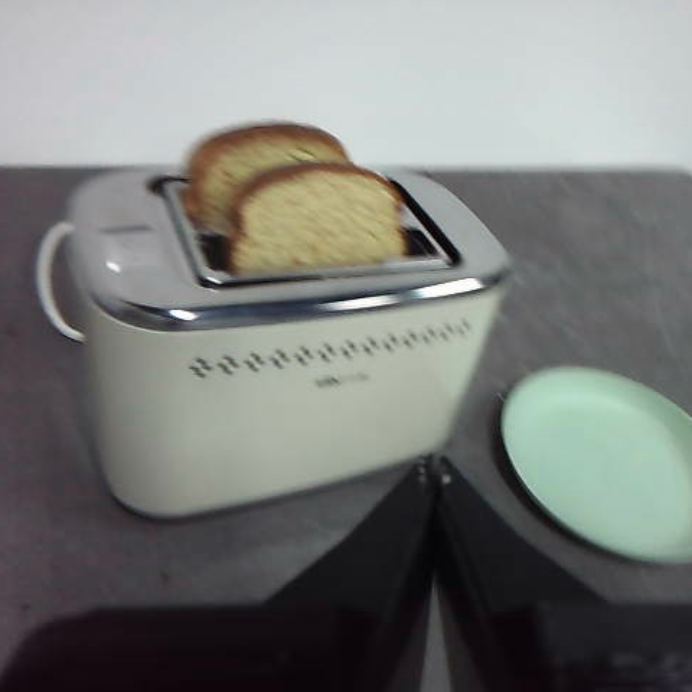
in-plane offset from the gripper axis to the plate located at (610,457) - 14.8 cm to the right, 20.7 cm down
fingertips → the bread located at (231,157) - 30.0 cm
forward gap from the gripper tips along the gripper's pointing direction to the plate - 36.6 cm
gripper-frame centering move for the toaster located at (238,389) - 10.5 cm to the left, 7.4 cm down
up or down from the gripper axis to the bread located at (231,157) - up
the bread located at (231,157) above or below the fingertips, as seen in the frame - above
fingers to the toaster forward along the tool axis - 20.9 cm
